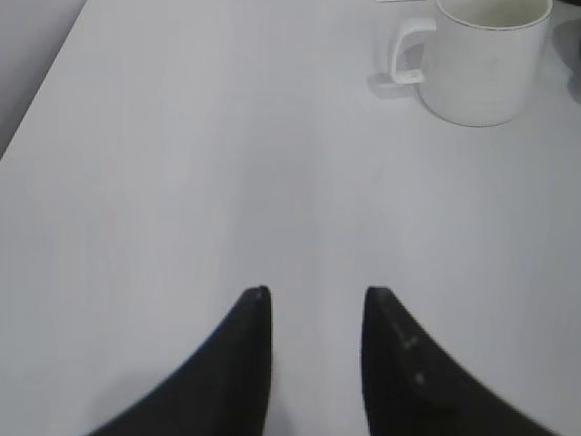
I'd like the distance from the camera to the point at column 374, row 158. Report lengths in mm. roughly 390 millimeters
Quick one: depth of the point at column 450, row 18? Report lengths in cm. roughly 35.5 centimeters
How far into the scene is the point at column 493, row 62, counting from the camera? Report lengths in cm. roughly 36.4 centimeters
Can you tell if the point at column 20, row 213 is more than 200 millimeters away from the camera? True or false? true
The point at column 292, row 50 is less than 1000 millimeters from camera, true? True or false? true
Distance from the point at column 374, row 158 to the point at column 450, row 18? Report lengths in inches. roughly 4.4 inches
